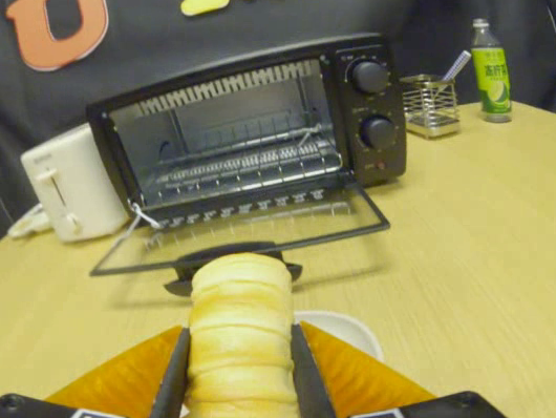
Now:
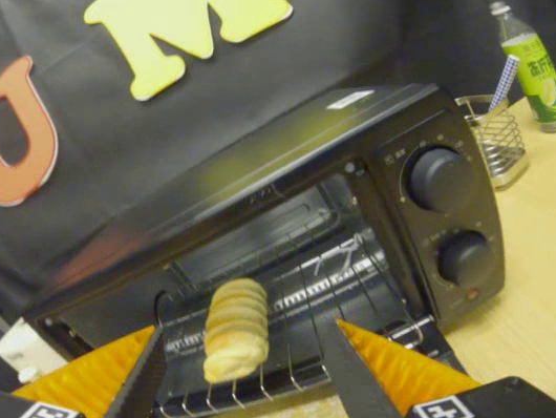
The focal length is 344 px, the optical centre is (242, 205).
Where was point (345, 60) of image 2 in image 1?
[353, 29]
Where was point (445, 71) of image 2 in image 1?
[430, 62]
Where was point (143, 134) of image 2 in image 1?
[178, 40]
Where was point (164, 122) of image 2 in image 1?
[198, 35]
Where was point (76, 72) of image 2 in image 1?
out of view
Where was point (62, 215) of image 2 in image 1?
[87, 89]
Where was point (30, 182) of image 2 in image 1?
[70, 55]
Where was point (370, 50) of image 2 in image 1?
[375, 28]
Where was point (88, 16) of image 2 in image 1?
out of view
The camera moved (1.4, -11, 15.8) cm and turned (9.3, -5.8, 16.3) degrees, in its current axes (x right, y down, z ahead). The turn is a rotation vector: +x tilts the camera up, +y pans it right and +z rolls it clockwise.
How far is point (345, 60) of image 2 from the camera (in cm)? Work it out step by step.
Same point in image 1: (353, 29)
Lens distortion: too large to triangulate
Depth ≈ 51.6 cm
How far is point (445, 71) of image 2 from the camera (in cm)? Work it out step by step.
Same point in image 1: (430, 62)
Lens distortion: too large to triangulate
Depth ≈ 51.3 cm
